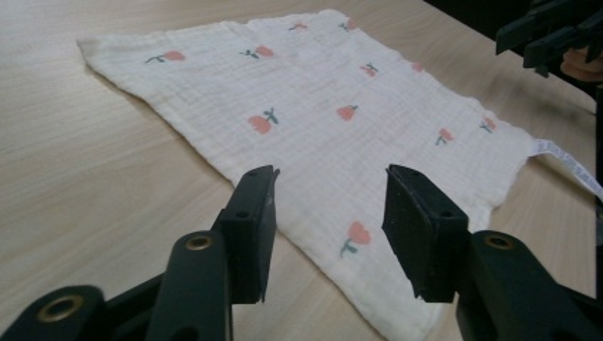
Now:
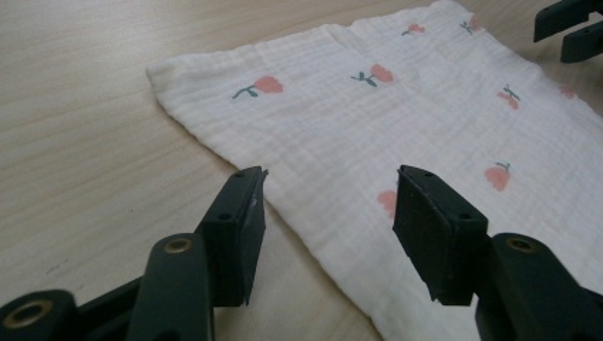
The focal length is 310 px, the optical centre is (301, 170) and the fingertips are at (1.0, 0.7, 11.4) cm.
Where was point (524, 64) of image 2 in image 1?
[387, 51]
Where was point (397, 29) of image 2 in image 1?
[284, 26]
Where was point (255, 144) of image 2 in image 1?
[158, 86]
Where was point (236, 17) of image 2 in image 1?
[153, 15]
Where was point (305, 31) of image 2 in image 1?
[207, 25]
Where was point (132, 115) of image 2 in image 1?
[66, 70]
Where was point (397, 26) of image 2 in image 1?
[285, 24]
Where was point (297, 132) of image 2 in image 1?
[192, 82]
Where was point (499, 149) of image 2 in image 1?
[352, 98]
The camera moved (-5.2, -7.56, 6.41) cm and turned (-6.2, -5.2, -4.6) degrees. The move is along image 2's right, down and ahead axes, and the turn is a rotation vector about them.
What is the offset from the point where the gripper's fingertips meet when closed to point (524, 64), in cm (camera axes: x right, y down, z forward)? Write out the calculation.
Match in image 1: (387, 51)
Lens distortion: small
Without the rotation = (387, 51) rotated by (6.2, 5.2, 4.6) degrees = (435, 15)
Parallax in x = 435 − 524 = -89 px
Pixels from centre = 435 − 301 = 134 px
Depth = (focal length × move right − pixels from centre × move ahead) ÷ parallax = (310 × (-5.2) − 134 × 6.41) ÷ (-89) = (-1612 − 858.94) ÷ (-89) = -2470.94 ÷ (-89) = 27.8 cm
Right of the camera ≈ 20.2 cm
Down from the camera ≈ -9.7 cm
From the fingertips = (right, down, depth) − fingertips = (20.2, -9.7, 27.8) − (1.0, 0.7, 11.4) = (19.2, -10.4, 16.4) cm
Would closing now pinch that exact spot? no
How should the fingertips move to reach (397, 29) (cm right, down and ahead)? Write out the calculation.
Match in image 1: (284, 26)
Lens distortion: small
Without the rotation = (284, 26) rotated by (6.2, 5.2, 4.6) degrees = (326, -17)
Parallax in x = 326 − 397 = -71 px
Pixels from centre = 326 − 301 = 25 px
Depth = (focal length × move right − pixels from centre × move ahead) ÷ parallax = (310 × (-5.2) − 25 × 6.41) ÷ (-71) = (-1612 − 160.25) ÷ (-71) = -1772.25 ÷ (-71) = 25.0 cm
Right of the camera ≈ 7.8 cm
Down from the camera ≈ -11.5 cm
From the fingertips = (right, down, depth) − fingertips = (7.8, -11.5, 25.0) − (1.0, 0.7, 11.4) = (6.8, -12.2, 13.6) cm
Would closing now pinch that exact spot? no
